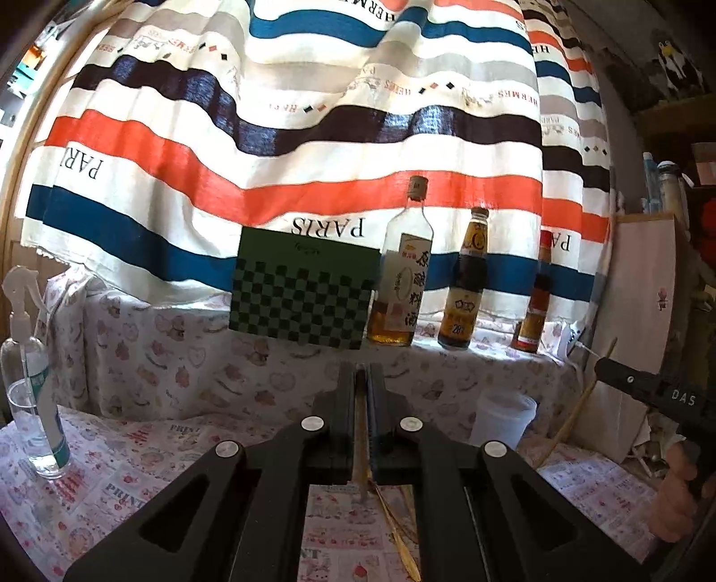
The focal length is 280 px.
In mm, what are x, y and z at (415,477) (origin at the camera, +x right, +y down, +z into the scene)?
(17, 50, 64)

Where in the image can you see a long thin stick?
(564, 428)

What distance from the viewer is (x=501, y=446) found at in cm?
6.3

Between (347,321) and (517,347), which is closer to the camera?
(347,321)

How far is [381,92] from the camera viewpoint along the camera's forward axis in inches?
13.75

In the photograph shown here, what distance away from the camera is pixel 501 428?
12.33 inches

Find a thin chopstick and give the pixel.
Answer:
(359, 448)

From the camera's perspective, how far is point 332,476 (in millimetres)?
65

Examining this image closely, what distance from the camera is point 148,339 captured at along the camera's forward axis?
323 millimetres

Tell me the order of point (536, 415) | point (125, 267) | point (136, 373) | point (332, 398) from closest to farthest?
point (332, 398), point (125, 267), point (136, 373), point (536, 415)

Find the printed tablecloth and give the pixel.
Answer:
(134, 452)

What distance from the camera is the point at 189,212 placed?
33.1 centimetres

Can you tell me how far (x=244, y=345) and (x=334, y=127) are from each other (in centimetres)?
33.7

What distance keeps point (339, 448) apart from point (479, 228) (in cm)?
43.7

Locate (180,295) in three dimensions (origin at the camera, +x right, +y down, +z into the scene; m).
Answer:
(-0.268, -0.005, 0.359)

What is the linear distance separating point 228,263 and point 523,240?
0.472 m

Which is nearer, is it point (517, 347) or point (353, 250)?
point (353, 250)

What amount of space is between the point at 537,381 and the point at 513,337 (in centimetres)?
10.9

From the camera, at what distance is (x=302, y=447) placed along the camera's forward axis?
2.65 inches

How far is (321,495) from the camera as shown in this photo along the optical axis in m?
0.242
